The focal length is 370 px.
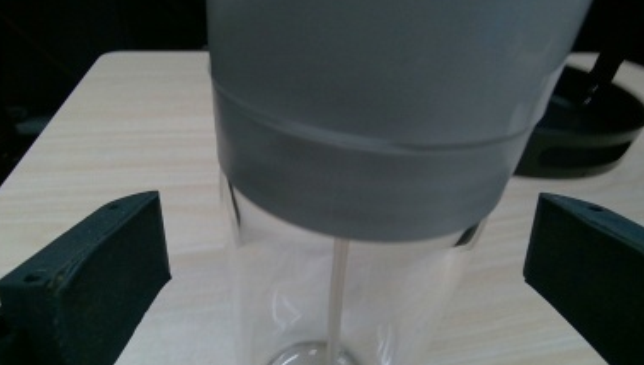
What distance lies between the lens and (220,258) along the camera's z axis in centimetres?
20.3

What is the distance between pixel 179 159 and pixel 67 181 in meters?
0.07

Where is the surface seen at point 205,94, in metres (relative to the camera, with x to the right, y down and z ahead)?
(-0.121, -0.091, 0.381)

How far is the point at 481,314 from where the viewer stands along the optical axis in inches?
7.38

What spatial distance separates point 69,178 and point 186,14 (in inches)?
83.14

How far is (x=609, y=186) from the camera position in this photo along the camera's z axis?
0.975 feet

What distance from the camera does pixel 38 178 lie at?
0.814 ft

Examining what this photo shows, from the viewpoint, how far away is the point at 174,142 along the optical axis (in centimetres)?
29.9

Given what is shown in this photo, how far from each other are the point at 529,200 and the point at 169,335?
252 mm

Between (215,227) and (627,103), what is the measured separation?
1.316 ft

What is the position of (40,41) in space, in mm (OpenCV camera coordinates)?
(-1071, -535, 1370)

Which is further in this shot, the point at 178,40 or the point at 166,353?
the point at 178,40

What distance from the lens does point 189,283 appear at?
188 millimetres

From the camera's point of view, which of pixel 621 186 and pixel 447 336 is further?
pixel 621 186

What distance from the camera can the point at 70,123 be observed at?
0.31 meters

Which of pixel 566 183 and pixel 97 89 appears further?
pixel 97 89

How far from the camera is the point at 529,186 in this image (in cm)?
28.7

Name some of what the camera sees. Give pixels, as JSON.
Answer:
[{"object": "tumbler", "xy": [377, 152]}]
